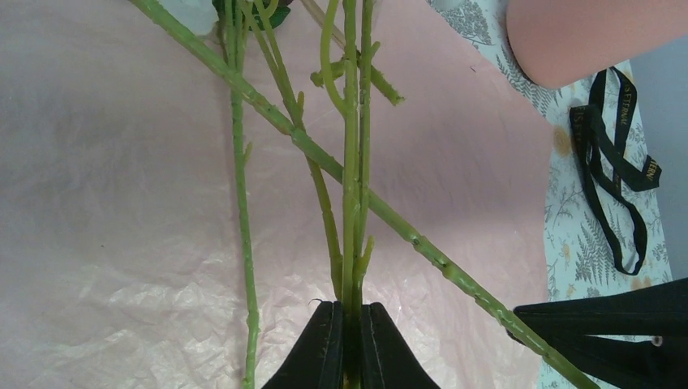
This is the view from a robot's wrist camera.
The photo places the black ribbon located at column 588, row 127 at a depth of 435 mm.
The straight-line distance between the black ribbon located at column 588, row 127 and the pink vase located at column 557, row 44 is 146 mm.
